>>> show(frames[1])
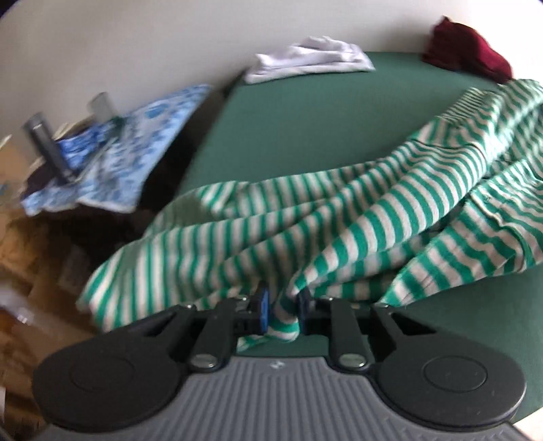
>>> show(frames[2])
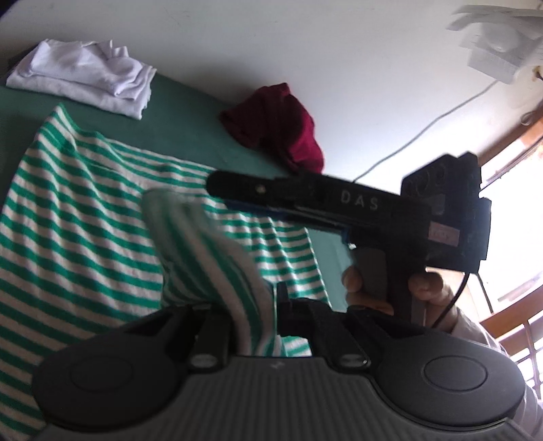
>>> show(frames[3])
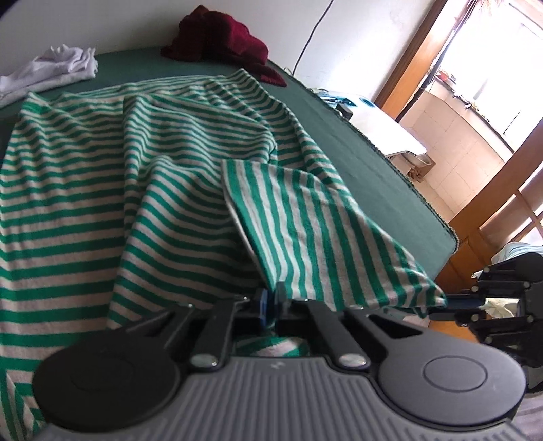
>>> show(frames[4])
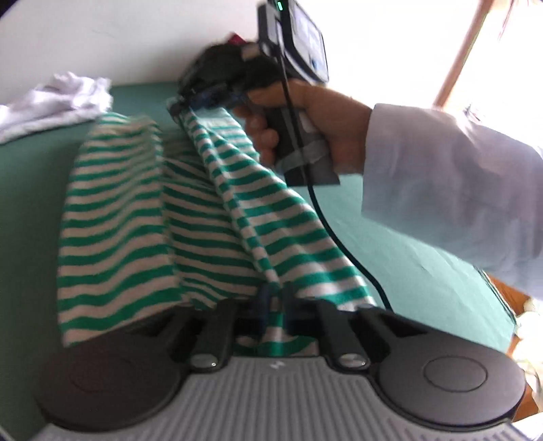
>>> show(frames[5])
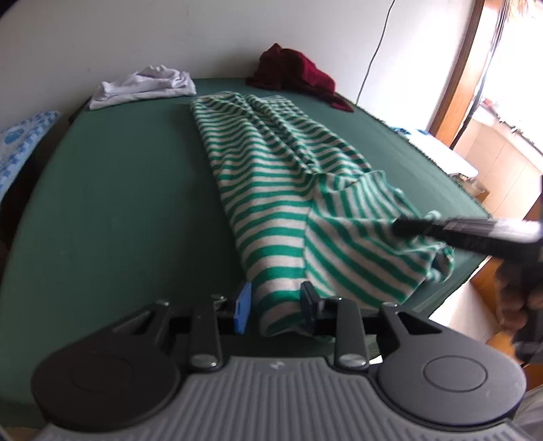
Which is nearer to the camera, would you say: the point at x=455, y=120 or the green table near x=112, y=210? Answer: The green table near x=112, y=210.
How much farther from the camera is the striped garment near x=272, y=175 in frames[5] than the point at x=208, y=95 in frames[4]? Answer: 47 millimeters.
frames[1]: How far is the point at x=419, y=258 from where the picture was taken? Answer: 157 millimeters.
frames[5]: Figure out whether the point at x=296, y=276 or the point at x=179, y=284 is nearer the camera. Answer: The point at x=296, y=276.
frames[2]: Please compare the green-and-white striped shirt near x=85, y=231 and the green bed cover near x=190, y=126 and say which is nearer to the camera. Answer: The green-and-white striped shirt.
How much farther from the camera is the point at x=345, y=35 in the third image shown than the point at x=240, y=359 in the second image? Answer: 751 millimeters.
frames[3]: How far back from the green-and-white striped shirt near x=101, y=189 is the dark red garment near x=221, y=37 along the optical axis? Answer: 248 millimeters.
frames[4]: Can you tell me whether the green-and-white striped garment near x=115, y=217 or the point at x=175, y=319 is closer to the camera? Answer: The point at x=175, y=319.
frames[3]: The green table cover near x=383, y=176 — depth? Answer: 408 millimeters.
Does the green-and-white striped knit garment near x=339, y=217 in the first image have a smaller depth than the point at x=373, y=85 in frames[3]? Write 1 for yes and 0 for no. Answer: 1
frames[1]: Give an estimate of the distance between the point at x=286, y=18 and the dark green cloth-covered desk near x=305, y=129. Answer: 468 millimeters.
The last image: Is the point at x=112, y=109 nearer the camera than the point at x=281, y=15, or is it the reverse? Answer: The point at x=112, y=109.
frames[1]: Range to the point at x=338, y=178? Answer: 225 millimeters.
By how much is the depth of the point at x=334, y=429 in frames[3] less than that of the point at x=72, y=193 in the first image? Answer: 381 millimeters.
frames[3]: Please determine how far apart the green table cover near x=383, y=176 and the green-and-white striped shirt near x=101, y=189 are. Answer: 413 millimeters.
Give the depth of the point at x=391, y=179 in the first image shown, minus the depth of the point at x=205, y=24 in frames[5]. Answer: -330 millimeters.
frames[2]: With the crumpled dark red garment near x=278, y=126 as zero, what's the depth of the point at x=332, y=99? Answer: 146 millimeters.
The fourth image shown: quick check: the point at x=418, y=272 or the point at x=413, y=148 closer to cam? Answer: The point at x=413, y=148.
